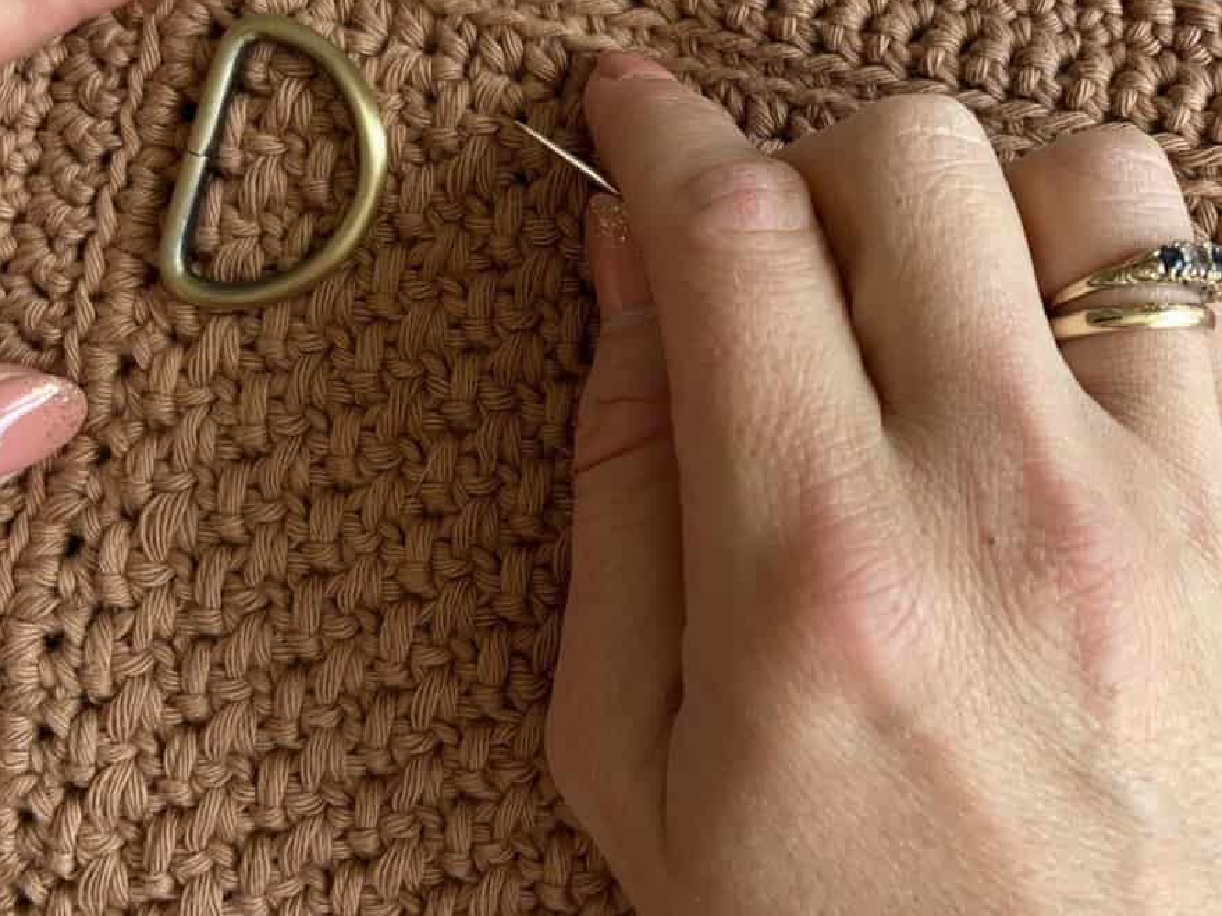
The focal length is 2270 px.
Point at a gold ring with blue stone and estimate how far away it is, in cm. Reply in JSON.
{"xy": [1167, 270], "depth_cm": 23.0}
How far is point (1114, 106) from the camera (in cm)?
25.7
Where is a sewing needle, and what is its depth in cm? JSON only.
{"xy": [567, 156], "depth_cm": 24.7}
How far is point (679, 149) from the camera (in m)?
0.238
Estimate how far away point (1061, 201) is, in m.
0.236
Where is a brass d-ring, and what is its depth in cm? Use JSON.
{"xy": [210, 137], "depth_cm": 25.6}
